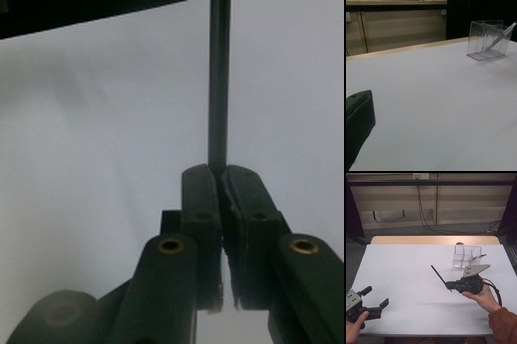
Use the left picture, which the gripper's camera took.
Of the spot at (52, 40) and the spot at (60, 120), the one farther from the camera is the spot at (52, 40).
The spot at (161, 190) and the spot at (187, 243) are 0.18 meters apart.
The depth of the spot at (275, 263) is 0.07 meters.
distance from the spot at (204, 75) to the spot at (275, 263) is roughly 0.31 meters
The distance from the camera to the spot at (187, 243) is 0.07 meters.
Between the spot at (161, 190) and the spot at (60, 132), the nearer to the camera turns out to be the spot at (161, 190).
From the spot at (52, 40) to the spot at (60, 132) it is 0.20 meters.
